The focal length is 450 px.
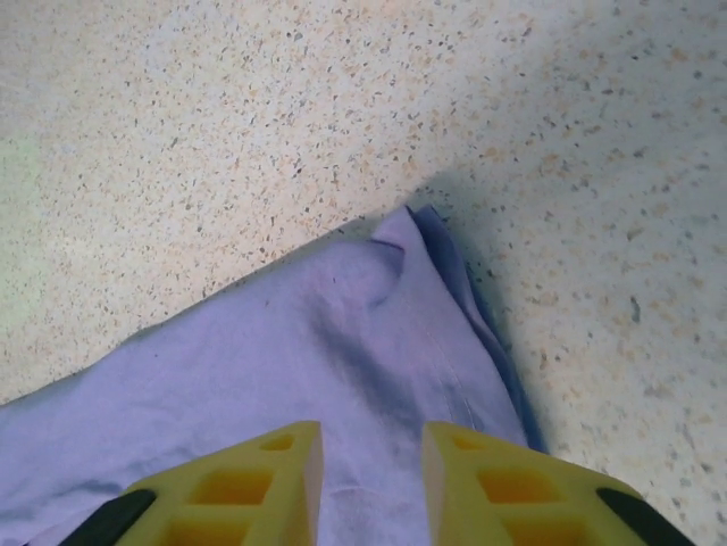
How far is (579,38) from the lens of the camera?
152 mm

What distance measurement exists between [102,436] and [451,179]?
25.5cm

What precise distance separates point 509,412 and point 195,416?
0.163 m

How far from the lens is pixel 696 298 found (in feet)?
0.427

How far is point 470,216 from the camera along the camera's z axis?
0.168 metres

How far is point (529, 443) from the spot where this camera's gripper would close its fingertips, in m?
0.082

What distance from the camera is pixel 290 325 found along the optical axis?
0.190 m

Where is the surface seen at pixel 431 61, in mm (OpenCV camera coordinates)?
(27, -88, 181)

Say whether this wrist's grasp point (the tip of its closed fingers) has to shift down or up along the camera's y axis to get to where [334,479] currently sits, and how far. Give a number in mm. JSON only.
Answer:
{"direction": "down", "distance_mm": 49}

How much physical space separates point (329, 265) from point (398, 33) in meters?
0.104

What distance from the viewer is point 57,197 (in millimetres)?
339

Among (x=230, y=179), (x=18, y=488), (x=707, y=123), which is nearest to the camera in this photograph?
(x=707, y=123)

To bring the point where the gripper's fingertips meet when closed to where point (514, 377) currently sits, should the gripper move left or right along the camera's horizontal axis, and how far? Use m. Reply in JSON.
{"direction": "right", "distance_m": 0.050}

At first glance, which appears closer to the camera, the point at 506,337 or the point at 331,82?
the point at 506,337

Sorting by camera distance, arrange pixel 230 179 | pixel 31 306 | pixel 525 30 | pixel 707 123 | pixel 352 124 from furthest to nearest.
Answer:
pixel 31 306, pixel 230 179, pixel 352 124, pixel 525 30, pixel 707 123

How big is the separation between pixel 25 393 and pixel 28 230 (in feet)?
0.427

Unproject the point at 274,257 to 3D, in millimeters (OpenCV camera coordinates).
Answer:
(-44, -10, 218)

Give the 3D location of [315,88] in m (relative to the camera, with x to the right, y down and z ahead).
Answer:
(-0.024, -0.091, 0.212)

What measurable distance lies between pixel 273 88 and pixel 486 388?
0.178 m

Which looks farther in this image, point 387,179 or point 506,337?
point 387,179

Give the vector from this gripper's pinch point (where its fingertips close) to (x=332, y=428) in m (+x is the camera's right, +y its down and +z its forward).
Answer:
(-0.015, 0.027, 0.089)

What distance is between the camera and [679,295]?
5.20 inches

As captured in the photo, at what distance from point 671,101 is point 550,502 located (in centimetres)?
13.2

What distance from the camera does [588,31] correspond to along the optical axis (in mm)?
151

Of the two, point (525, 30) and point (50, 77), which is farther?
point (50, 77)

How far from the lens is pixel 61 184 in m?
0.336

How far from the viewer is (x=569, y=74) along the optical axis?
6.02 inches
